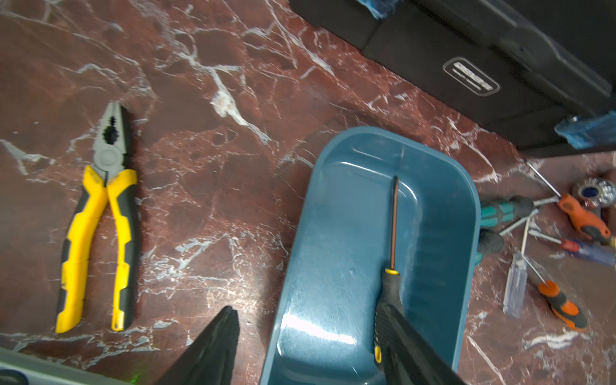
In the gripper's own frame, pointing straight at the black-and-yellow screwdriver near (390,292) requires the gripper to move down.
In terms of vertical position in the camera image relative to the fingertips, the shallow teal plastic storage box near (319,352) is further down.
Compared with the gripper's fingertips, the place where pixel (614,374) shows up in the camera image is lower.
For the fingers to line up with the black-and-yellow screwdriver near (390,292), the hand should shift 8.7 cm right.
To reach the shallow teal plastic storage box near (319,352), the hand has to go right.
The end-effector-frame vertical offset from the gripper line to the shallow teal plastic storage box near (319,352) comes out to 15.0 cm down.
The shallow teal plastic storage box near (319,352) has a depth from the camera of 22.1 cm.
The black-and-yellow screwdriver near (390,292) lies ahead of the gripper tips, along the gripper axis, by 9.4 cm.
